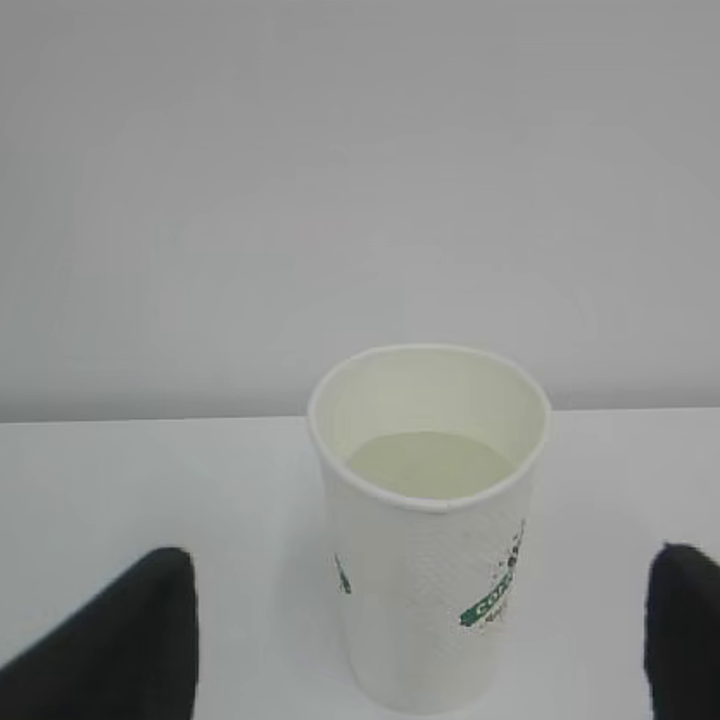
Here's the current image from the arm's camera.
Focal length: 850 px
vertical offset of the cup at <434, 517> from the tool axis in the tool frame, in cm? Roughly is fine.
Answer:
down by 5
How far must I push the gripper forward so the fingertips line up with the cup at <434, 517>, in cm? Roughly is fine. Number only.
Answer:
11
